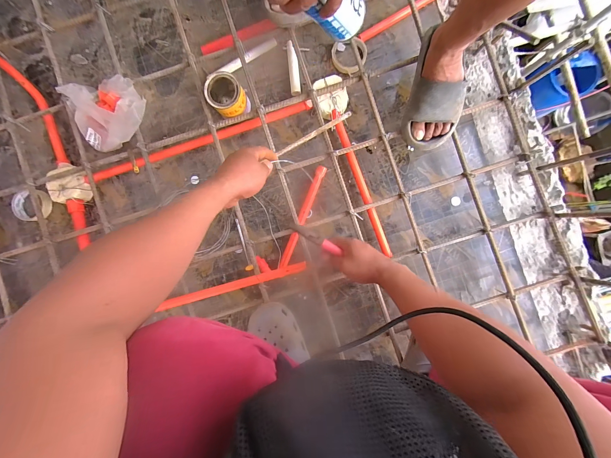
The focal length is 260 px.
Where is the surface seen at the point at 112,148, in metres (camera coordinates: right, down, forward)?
(-0.497, -0.208, 0.679)

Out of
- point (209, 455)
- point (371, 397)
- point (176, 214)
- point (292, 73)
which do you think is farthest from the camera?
point (292, 73)

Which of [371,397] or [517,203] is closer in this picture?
[371,397]

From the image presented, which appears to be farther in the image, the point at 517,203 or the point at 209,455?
the point at 517,203

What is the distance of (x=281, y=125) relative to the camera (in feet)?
2.38

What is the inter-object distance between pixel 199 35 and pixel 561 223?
1103 mm

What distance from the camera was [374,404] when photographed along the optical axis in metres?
0.18

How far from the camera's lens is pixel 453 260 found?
70.8cm

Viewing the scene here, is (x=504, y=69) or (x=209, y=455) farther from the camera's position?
(x=504, y=69)

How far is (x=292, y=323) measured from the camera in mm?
616

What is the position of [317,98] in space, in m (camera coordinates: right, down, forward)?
(0.029, -0.328, 0.662)

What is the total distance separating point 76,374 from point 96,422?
3.7 cm

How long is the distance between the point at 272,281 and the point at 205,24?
0.74 metres

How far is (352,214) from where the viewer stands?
0.64 metres

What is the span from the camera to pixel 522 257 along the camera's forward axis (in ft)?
2.35

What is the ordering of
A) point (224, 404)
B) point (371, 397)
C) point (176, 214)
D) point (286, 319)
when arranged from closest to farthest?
point (371, 397), point (224, 404), point (176, 214), point (286, 319)

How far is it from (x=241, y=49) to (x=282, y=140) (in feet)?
0.78

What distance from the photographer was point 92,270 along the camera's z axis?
0.785ft

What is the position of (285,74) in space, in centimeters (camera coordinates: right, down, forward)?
(-5.3, -41.6, 70.9)

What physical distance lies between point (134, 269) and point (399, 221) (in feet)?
2.05

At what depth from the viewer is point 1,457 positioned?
14.5cm

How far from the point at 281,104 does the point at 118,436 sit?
67.8 centimetres

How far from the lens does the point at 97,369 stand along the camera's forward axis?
20.5 centimetres
